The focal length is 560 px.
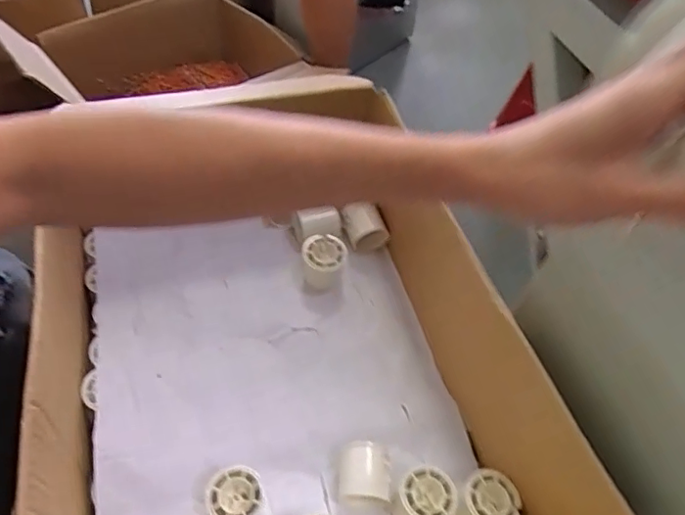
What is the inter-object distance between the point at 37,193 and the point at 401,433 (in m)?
0.475

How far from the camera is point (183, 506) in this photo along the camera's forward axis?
1.789 ft

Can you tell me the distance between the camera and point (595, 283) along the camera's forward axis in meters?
0.543

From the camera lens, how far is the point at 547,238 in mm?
541

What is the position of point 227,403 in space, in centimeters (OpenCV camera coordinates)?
(-12.8, 16.2, 61.2)

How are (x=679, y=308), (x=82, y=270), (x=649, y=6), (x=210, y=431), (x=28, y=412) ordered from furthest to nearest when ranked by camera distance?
1. (x=82, y=270)
2. (x=210, y=431)
3. (x=679, y=308)
4. (x=28, y=412)
5. (x=649, y=6)

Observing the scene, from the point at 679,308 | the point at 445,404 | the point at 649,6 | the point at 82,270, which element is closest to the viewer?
the point at 649,6

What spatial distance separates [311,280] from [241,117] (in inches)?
17.72

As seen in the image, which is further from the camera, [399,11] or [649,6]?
[399,11]

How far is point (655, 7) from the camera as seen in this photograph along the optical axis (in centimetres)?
36.3

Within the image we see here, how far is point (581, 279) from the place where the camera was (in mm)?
546

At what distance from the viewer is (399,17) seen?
149.1cm

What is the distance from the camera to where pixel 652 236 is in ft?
1.663

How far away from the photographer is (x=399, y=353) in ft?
2.259

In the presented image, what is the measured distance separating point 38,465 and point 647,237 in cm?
54.3

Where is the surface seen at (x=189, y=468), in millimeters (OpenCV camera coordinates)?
(-157, 216, 563)

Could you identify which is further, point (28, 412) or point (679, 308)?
point (679, 308)

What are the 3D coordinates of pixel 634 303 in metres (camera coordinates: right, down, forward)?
(0.274, 0.043, 0.534)

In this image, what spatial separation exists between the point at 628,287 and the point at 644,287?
13 millimetres

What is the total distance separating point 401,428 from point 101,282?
16.67 inches

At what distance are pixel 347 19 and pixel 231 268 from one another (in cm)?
72.7

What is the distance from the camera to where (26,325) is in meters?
0.455

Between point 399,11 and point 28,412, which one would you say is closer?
point 28,412
